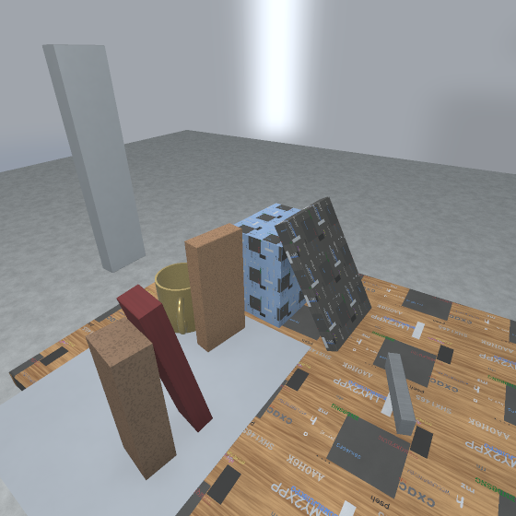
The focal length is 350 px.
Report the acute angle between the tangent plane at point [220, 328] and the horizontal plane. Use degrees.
~90°
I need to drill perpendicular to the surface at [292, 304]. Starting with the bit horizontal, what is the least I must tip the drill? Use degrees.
~0°
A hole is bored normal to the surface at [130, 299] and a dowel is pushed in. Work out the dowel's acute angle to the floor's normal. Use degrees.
~11°
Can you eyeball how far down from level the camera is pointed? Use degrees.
~30°
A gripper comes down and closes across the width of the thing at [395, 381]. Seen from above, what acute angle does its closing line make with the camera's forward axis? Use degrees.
~80°
